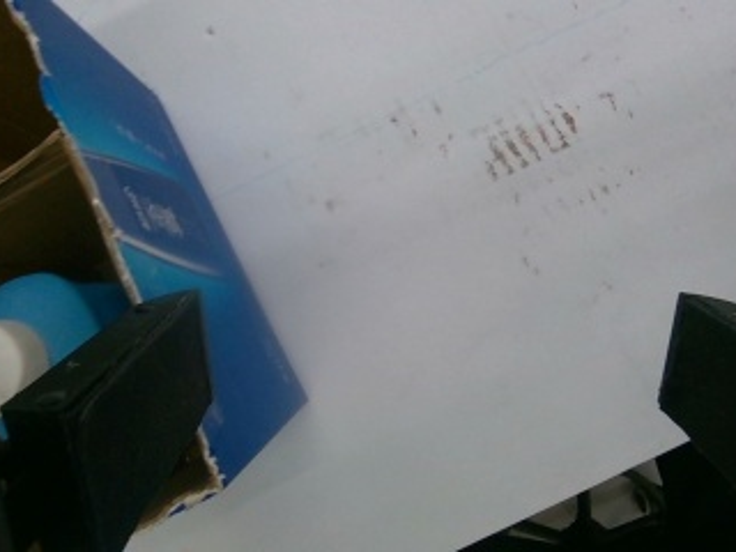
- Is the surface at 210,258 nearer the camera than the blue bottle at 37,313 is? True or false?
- False
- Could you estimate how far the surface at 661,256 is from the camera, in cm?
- 34.5 cm
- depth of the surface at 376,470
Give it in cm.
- 35.2 cm
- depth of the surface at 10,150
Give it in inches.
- 13.2 in
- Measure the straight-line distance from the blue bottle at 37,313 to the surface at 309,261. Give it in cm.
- 19.0 cm
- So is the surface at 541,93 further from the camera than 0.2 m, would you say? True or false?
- True
